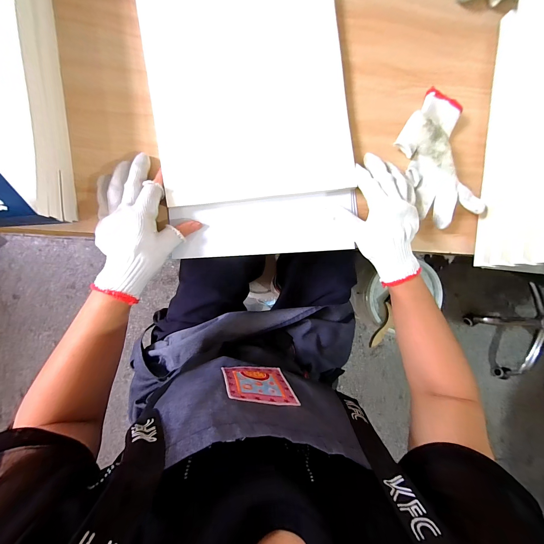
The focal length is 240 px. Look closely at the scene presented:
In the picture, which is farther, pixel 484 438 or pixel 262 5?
pixel 262 5

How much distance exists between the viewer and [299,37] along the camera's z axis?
0.35 metres

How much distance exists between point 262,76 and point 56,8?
274 mm

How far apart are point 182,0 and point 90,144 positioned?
0.23 m

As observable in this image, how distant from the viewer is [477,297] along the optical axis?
1305 mm

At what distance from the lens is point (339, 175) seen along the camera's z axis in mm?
355

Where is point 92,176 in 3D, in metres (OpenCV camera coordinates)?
(-0.240, -0.127, 0.325)

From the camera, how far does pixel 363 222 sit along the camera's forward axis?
34.1 centimetres

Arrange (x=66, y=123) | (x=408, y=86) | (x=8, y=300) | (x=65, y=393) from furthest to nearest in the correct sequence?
(x=8, y=300), (x=408, y=86), (x=66, y=123), (x=65, y=393)

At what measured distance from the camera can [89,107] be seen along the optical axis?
32.9 centimetres

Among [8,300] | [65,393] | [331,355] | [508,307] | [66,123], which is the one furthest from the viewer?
[508,307]

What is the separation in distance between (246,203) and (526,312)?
167.2 centimetres

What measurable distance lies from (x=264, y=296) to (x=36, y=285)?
3.358 ft

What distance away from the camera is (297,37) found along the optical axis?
1.155ft

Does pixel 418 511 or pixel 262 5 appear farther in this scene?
pixel 262 5

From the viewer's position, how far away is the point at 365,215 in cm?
33.8

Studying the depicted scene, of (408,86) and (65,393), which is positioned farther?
(408,86)

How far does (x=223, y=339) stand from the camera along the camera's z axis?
437mm

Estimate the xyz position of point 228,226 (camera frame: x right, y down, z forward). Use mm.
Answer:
(-63, -65, 350)

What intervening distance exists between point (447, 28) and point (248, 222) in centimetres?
43.1

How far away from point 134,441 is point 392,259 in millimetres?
336

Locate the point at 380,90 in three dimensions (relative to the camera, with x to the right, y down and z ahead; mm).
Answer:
(164, -274, 367)

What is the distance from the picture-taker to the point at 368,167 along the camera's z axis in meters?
0.35
